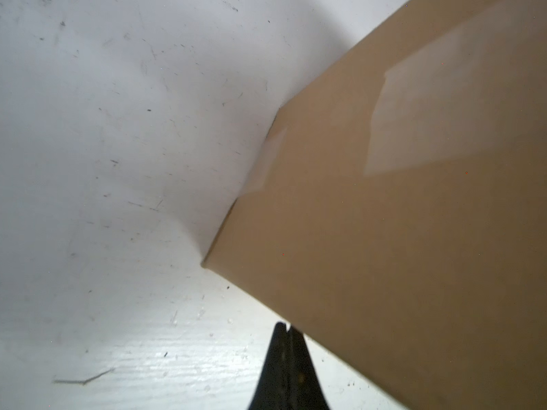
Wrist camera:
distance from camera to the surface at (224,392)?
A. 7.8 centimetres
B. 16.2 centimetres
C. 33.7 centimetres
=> B.
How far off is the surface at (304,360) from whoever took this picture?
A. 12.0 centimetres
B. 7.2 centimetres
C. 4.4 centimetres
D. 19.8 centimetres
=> B.
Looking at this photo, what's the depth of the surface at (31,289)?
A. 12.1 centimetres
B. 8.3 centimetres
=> A.
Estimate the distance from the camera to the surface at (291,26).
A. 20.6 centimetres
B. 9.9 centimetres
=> A.
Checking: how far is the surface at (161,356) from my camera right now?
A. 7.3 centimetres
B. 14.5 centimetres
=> B.
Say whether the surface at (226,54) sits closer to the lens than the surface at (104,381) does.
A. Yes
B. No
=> B.
